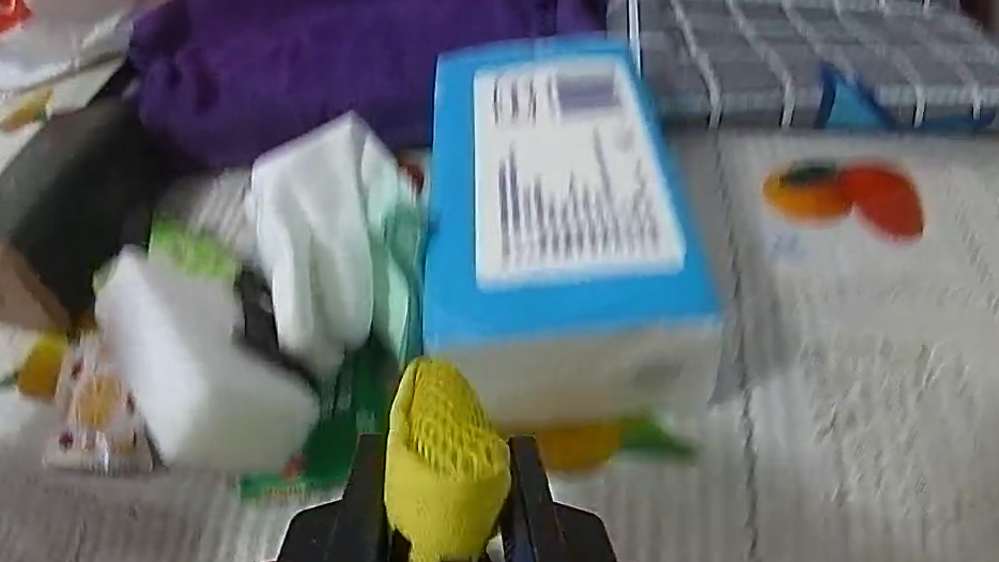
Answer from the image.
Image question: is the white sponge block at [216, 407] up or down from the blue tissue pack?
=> down
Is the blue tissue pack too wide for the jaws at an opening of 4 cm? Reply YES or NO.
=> YES
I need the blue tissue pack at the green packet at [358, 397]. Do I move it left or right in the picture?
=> left
